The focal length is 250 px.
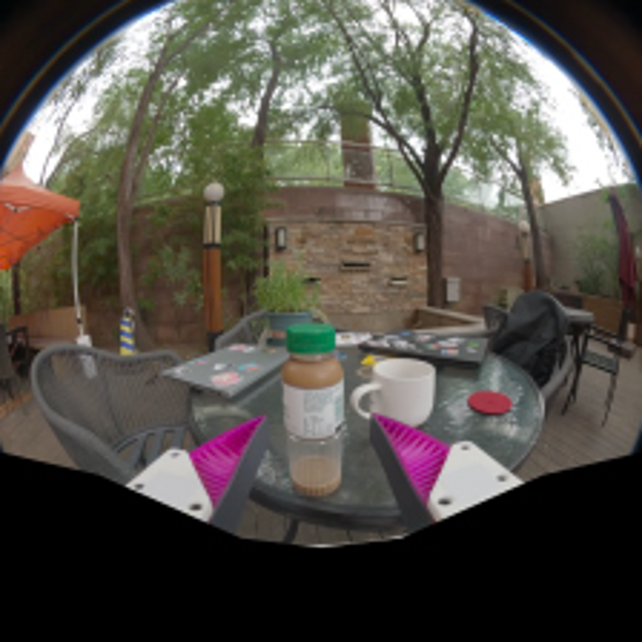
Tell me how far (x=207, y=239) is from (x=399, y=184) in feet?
11.109

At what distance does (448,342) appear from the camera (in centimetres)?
71.1

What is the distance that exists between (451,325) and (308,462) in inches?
134.28

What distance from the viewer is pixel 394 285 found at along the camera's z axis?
3998 mm

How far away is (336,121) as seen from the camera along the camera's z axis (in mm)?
3411

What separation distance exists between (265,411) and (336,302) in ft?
11.675

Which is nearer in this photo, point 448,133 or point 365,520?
point 365,520

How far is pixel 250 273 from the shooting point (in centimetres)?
361.9

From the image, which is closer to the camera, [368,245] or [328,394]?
[328,394]

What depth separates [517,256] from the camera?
14.389ft

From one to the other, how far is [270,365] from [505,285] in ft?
18.864

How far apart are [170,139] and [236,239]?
2243 millimetres

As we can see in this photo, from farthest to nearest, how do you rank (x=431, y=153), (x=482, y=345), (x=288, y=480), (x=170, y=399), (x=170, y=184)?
(x=431, y=153) → (x=170, y=184) → (x=170, y=399) → (x=482, y=345) → (x=288, y=480)

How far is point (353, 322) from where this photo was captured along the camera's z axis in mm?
4000

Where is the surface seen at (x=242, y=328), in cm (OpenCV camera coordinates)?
(-41.1, 4.4, 126.5)

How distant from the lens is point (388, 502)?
191 millimetres

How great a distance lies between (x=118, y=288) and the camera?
9.113 feet

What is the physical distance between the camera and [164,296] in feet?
10.349

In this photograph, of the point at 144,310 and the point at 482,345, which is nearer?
the point at 482,345

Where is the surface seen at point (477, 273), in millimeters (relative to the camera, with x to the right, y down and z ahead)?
(3118, -920, 4255)

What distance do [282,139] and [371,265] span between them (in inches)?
105.50

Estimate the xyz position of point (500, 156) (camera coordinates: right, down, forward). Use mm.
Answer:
(4222, -3856, 3668)

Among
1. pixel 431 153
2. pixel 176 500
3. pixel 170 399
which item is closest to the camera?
pixel 176 500
